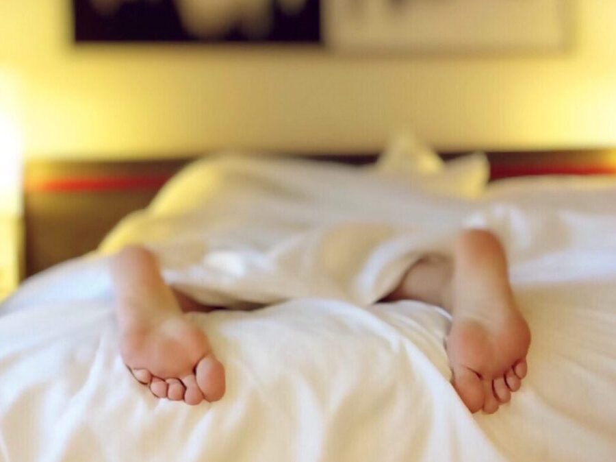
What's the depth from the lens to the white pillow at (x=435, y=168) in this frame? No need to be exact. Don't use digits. three hundred eighty-seven centimetres
